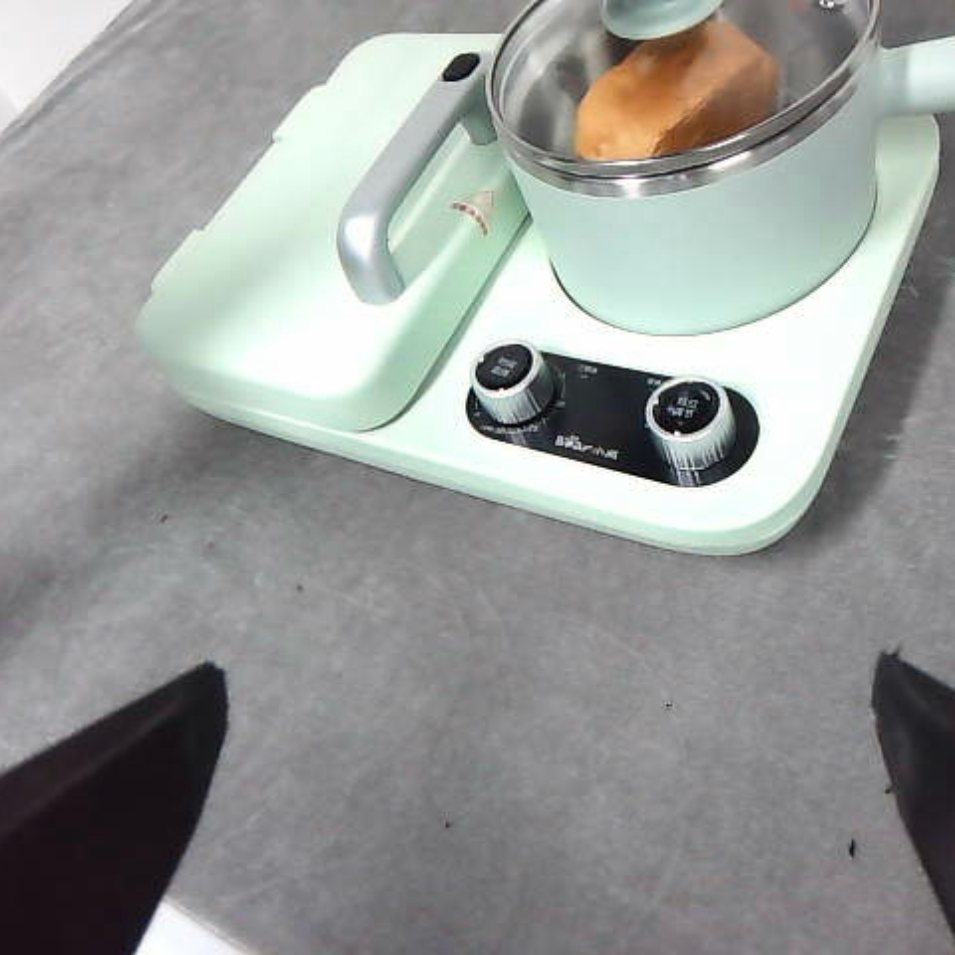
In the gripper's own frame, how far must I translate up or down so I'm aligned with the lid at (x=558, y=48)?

Up by 10.3 cm

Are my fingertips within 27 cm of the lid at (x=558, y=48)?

No

